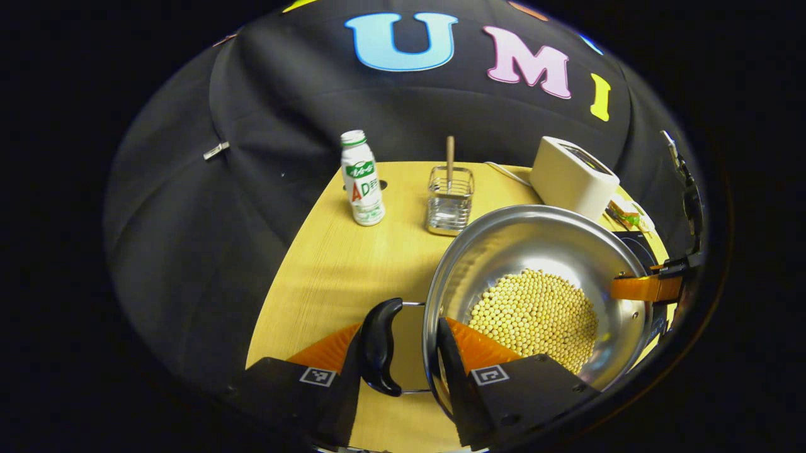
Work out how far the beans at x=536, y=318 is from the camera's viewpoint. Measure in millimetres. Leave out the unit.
163
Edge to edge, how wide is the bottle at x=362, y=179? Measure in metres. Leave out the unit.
0.060
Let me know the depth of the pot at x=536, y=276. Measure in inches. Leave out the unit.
7.9
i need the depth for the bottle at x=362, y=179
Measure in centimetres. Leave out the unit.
32.4
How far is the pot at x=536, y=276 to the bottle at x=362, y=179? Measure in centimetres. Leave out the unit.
30.7
